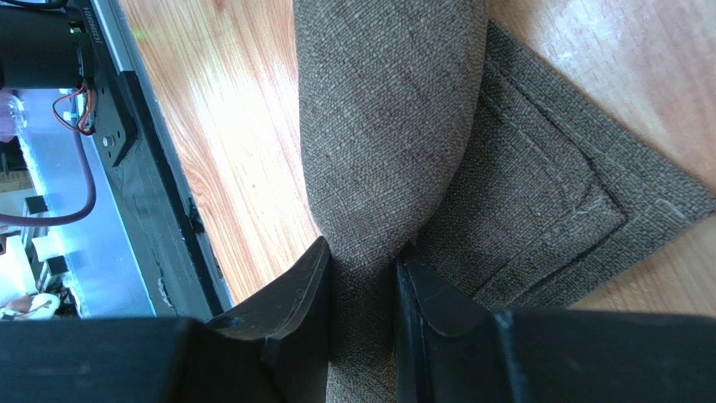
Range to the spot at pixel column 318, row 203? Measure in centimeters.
Close to 11.6cm.
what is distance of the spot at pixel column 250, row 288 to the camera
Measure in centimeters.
Around 25.4cm.
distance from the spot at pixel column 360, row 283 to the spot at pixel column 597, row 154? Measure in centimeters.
About 7.3cm, straight-line.
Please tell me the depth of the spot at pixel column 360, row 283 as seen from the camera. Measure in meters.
The spot at pixel column 360, row 283 sits about 0.116m away.
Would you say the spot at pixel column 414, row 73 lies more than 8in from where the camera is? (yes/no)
no
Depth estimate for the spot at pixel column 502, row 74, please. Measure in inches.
The spot at pixel column 502, row 74 sits about 4.5in away.
